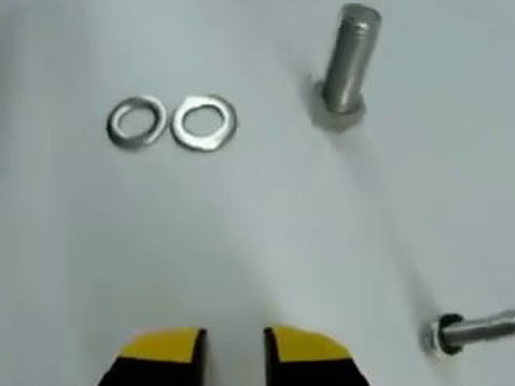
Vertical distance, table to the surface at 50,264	0 cm.
